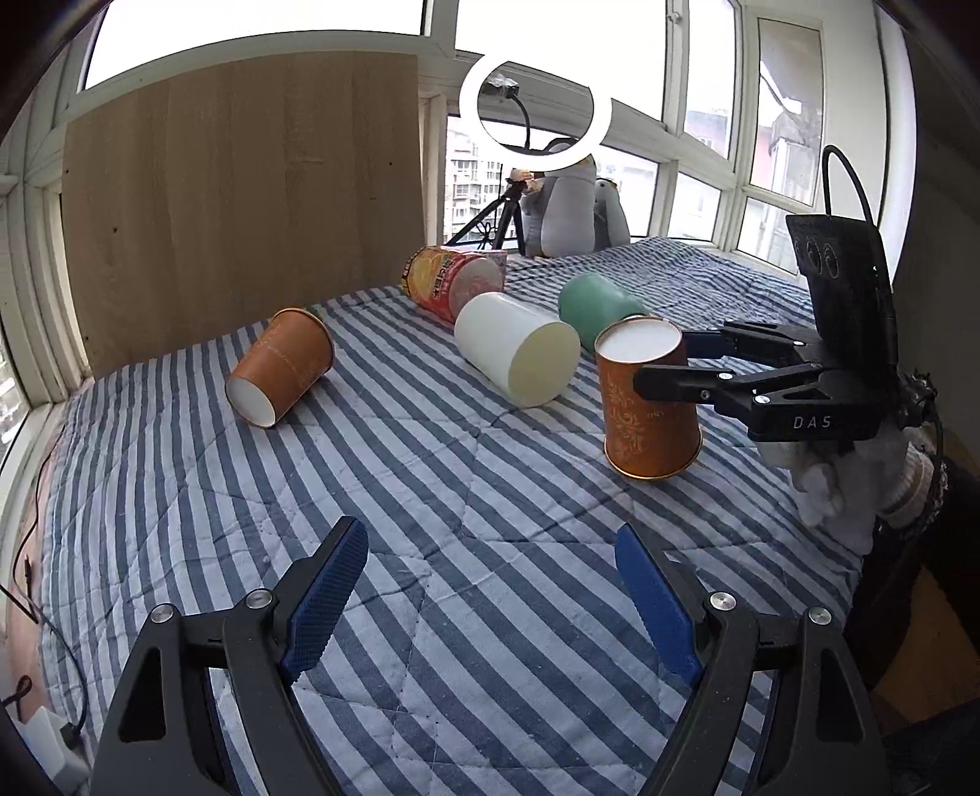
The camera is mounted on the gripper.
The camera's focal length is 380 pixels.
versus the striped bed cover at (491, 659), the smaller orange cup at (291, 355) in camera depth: farther
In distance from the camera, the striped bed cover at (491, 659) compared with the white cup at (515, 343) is closer.
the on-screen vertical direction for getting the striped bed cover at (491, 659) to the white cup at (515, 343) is up
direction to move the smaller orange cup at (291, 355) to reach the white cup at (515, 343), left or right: right
